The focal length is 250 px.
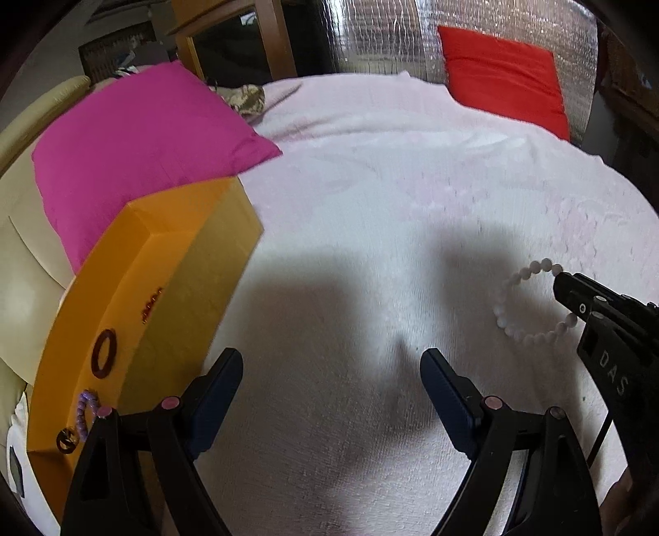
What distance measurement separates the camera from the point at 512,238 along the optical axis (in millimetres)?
180

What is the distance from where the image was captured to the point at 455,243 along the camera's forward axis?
0.19 m

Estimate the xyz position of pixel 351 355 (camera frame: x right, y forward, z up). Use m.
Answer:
(0.013, 0.147, -0.043)

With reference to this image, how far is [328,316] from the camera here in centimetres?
16.6

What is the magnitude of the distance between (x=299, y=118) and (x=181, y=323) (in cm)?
42.5

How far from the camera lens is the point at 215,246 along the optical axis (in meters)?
0.16

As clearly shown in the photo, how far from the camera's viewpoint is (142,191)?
24.5 cm

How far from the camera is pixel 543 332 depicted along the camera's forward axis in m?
0.13

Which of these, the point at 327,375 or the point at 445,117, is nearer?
the point at 327,375

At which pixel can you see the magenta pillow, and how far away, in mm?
[136, 144], 233 mm

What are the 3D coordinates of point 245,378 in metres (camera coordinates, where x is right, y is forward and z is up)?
(-0.053, 0.147, -0.061)

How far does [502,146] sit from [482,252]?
27.6 centimetres

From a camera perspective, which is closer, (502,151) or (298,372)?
(298,372)

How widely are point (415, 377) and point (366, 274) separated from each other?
8.1 cm

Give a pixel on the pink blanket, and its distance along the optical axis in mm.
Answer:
[371, 215], 220 mm

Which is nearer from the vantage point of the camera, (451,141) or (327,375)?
(327,375)

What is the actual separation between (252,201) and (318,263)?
13.6cm

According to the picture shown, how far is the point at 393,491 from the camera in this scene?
3.75 inches

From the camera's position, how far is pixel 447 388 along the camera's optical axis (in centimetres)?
8.2
